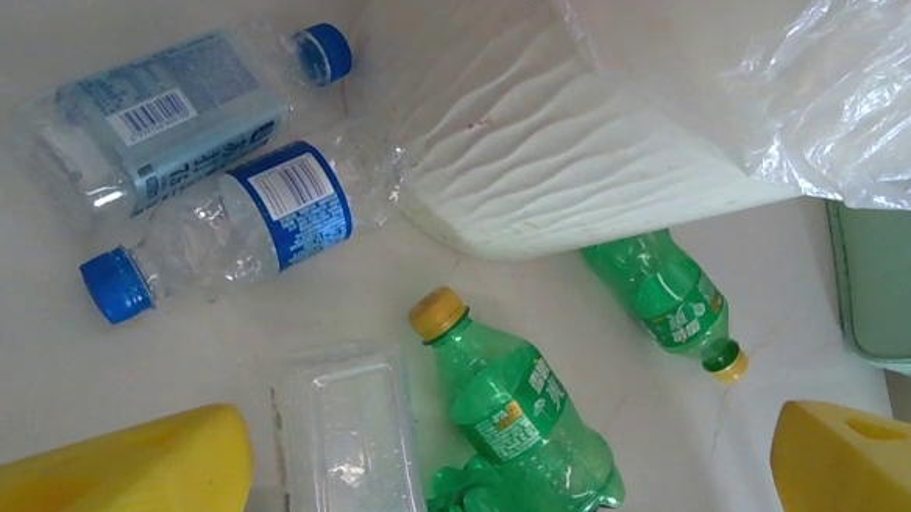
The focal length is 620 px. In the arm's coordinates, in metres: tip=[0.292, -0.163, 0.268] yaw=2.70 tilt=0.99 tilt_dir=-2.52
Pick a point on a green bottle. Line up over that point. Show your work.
Green bottle: pixel (510, 406)
Spot straight below the gripper: (189, 445)
Gap right in the picture ≈ 0.143 m
Gap up in the picture ≈ 0.019 m
Picture right, in the arm's axes = (cos(yaw), sin(yaw)) = (cos(2.70), sin(2.70)) = (-0.904, 0.427)
Picture up, in the arm's axes = (-sin(yaw), cos(yaw)) = (-0.427, -0.904)
Move = gap right × picture right + gap up × picture up = 0.143 × (-0.904, 0.427) + 0.019 × (-0.427, -0.904) = (-0.137, 0.044) m
Target = tip + move = (0.292, -0.163) + (-0.137, 0.044) = (0.155, -0.119) m
Length of the move = √((-0.137)² + 0.044²) = 0.144 m
Lined up to begin with (within 0.02 m)? 0.144 ≥ 0.02, so no
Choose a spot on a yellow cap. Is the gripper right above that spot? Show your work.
Yellow cap: pixel (442, 308)
Spot straight below the gripper: (189, 445)
Gap right in the picture ≈ 0.108 m
Gap up in the picture ≈ 0.069 m
Picture right, in the arm's axes = (cos(yaw), sin(yaw)) = (cos(2.70), sin(2.70)) = (-0.904, 0.427)
Picture up, in the arm's axes = (-sin(yaw), cos(yaw)) = (-0.427, -0.904)
Move = gap right × picture right + gap up × picture up = 0.108 × (-0.904, 0.427) + 0.069 × (-0.427, -0.904) = (-0.127, -0.016) m
Target = tip + move = (0.292, -0.163) + (-0.127, -0.016) = (0.165, -0.179) m
Length of the move = √((-0.127)² + (-0.016)²) = 0.128 m
Lined up (within 0.02 m)? 0.128 ≥ 0.02, so no
